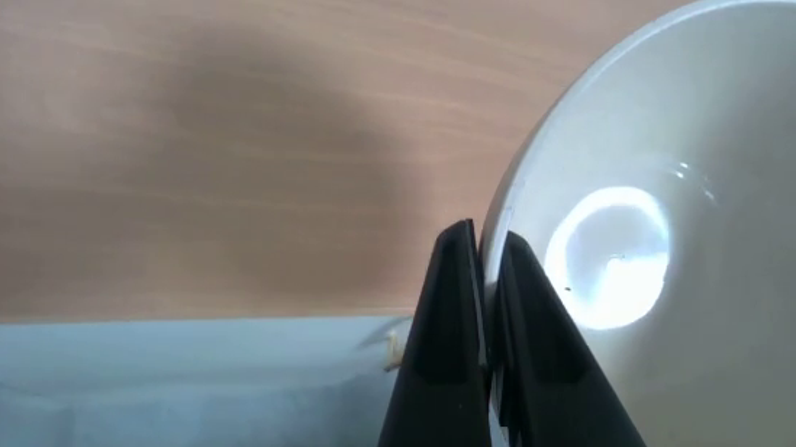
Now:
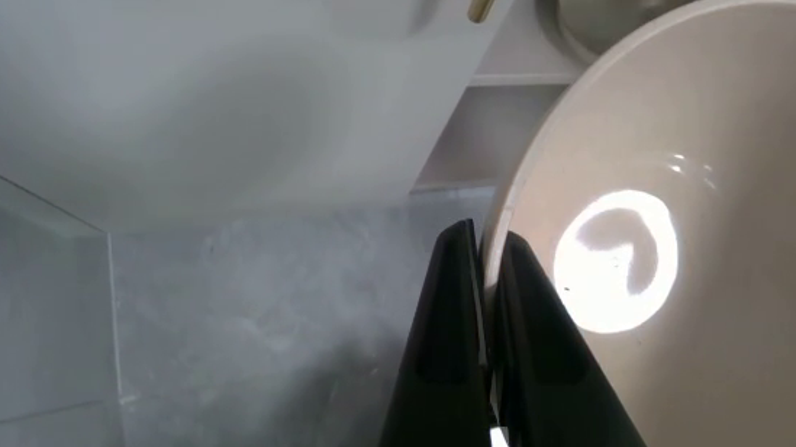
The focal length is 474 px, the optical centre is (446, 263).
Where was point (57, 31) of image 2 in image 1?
[130, 372]
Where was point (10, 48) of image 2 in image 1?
[96, 377]
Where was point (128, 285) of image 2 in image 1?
out of view
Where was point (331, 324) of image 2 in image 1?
out of view
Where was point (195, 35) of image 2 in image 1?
[212, 366]
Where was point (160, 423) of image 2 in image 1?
out of view
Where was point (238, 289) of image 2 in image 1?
out of view
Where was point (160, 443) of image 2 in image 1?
out of view
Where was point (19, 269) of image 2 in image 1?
out of view
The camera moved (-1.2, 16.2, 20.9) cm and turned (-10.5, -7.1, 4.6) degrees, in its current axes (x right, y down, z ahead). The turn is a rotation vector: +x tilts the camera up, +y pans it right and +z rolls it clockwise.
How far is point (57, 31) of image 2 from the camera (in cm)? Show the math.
Same point in image 1: (130, 372)
Lens distortion: small
Corrected for the turn = (130, 372) rotated by (10.5, 7.1, -4.6) degrees = (221, 299)
Disparity in y = 299 − 31 = 268 px
Pixels from centre = 299 − 263 = 36 px
Depth = (focal length × move down − pixels from centre × move ahead) ÷ disparity = (474 × 16.2 − 36 × 20.9) ÷ 268 = (7678.8 − 752.4) ÷ 268 = 6926.4 ÷ 268 = 25.8 cm
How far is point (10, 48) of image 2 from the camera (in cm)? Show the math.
Same point in image 1: (96, 377)
Lens distortion: small
Corrected for the turn = (96, 377) rotated by (10.5, 7.1, -4.6) degrees = (194, 305)
Disparity in y = 305 − 48 = 257 px
Pixels from centre = 305 − 263 = 42 px
Depth = (focal length × move down − pixels from centre × move ahead) ÷ disparity = (474 × 16.2 − 42 × 20.9) ÷ 257 = (7678.8 − 877.8) ÷ 257 = 6801 ÷ 257 = 26.5 cm
